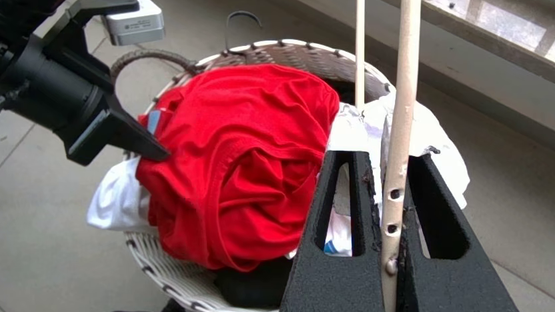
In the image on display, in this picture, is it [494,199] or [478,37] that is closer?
[478,37]

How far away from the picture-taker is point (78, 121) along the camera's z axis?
359mm

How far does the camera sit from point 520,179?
0.731 metres

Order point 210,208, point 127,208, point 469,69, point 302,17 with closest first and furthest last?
point 210,208, point 127,208, point 469,69, point 302,17

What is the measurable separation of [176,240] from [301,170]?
0.143 metres

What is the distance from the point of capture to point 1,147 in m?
1.057

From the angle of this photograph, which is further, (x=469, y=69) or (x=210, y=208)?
(x=469, y=69)

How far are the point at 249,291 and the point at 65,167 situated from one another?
66.9cm

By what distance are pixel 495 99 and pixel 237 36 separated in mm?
558

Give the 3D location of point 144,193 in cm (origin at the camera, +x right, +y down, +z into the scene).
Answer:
(-15.4, 4.4, 54.5)

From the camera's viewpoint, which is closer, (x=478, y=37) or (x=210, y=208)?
(x=210, y=208)

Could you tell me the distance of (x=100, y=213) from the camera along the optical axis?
555 millimetres

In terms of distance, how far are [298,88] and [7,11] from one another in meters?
0.279

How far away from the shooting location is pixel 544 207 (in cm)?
70.8

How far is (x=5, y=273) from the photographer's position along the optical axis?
97.4 cm

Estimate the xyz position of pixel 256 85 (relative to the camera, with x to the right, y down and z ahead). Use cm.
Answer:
(-2.2, -8.1, 49.9)

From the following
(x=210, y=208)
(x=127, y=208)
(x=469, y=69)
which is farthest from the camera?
(x=469, y=69)

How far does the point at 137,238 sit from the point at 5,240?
1.941 feet

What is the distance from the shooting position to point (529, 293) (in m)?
0.685

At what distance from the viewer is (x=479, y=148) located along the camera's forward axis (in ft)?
2.513

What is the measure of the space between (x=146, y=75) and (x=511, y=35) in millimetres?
763

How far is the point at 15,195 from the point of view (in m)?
1.014

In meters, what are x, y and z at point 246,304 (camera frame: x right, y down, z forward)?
(-0.032, 0.165, 0.502)
